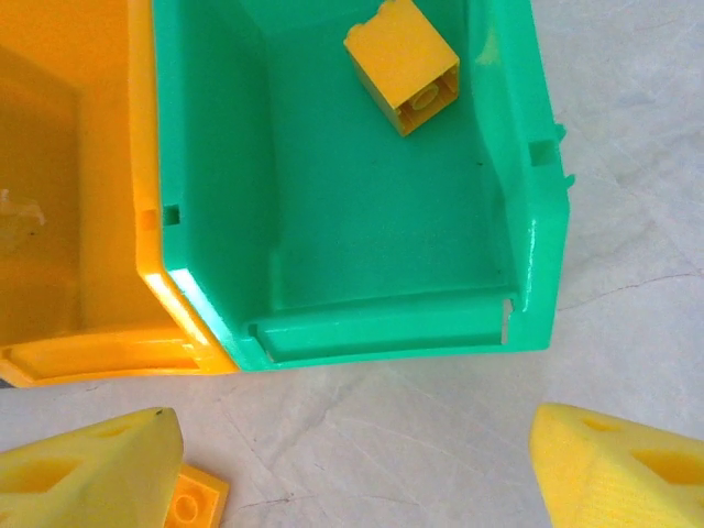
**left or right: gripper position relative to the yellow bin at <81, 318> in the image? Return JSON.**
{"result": "right"}

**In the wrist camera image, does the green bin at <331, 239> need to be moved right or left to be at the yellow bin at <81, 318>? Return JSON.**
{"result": "left"}

